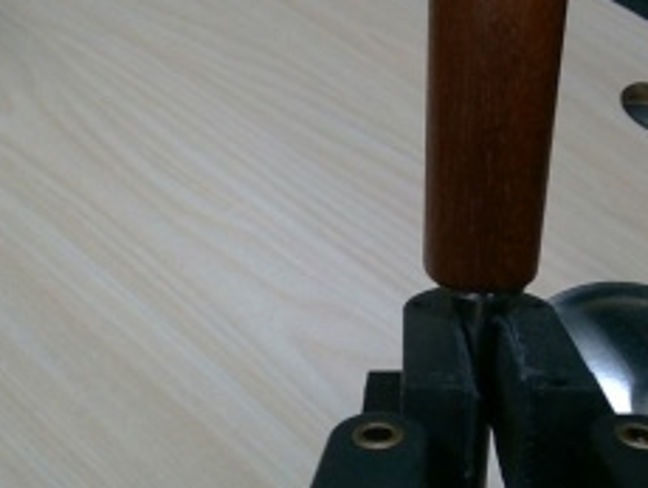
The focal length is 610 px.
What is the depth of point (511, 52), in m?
0.08
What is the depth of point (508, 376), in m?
0.09
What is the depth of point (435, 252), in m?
0.09
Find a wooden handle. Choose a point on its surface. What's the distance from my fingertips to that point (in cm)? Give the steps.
Where the fingertips would meet: pixel (467, 337), depth ~ 11.2 cm
Wooden handle: pixel (497, 1), depth ~ 7.4 cm
Forward = object depth - fingertip depth = 7.4 - 11.2 = -3.8 cm
Right of the fingertips ~ 0.1 cm
Down from the fingertips ~ -4.3 cm
Straight-line distance = sqrt(forward**2 + right**2 + down**2) = sqrt((-3.8)**2 + 0.1**2 + (-4.3)**2) = 5.7 cm
